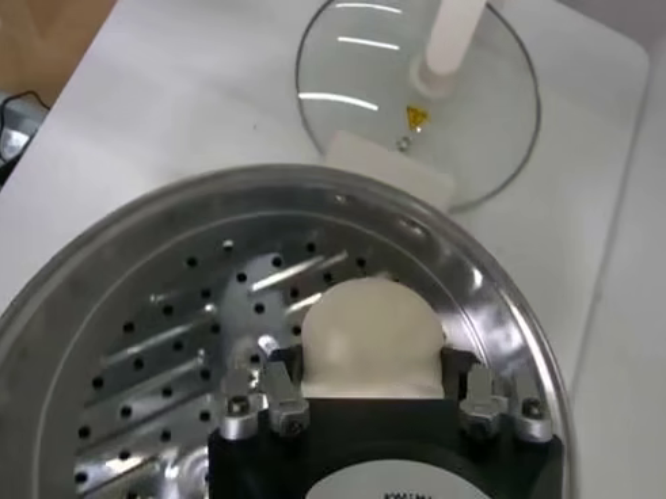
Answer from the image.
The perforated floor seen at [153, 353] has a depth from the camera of 0.27 m.
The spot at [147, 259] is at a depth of 0.28 m.
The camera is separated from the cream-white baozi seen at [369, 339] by 0.23 m.
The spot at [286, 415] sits 0.15 m from the camera.
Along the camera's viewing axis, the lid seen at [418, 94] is 0.50 m out.
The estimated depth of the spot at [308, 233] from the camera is 0.30 m.
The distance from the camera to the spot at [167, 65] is 0.48 m.
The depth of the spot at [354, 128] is 0.48 m.
